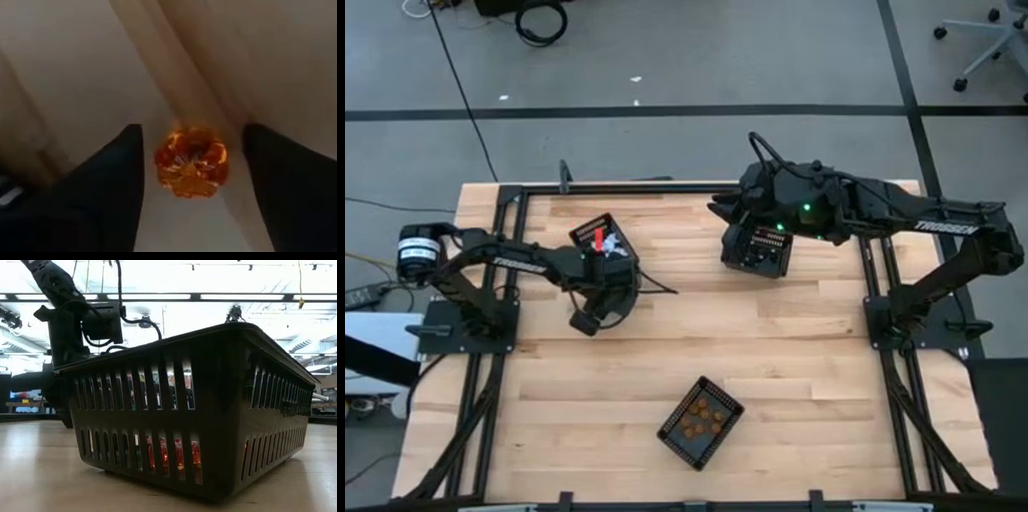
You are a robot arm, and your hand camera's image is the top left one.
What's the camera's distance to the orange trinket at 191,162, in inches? I'd estimate 4.0 in.
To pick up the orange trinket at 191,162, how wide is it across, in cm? Close to 2.2 cm.
